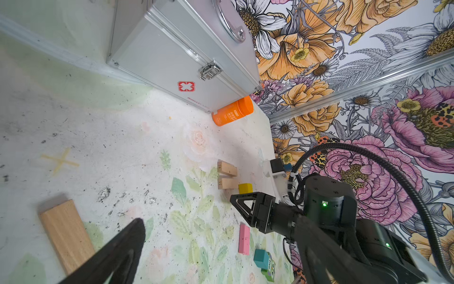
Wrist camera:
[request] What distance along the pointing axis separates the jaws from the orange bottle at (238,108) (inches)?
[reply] 13.3 in.
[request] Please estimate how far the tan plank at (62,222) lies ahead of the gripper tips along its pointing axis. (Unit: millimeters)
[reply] 52 mm.
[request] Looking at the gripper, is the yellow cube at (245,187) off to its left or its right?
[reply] Right.
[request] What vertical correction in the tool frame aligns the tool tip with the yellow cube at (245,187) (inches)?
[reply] Down 9.6 in.
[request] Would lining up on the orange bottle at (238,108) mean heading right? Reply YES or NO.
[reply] YES.
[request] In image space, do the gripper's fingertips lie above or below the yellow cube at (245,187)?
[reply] Below.
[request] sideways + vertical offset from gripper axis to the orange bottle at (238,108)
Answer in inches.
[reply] Right 1.9 in and down 1.5 in.
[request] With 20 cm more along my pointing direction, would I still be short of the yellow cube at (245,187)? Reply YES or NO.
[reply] YES.
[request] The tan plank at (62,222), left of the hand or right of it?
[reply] Left.
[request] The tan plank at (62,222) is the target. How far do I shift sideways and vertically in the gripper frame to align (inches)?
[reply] Left 6.5 in and down 2.4 in.
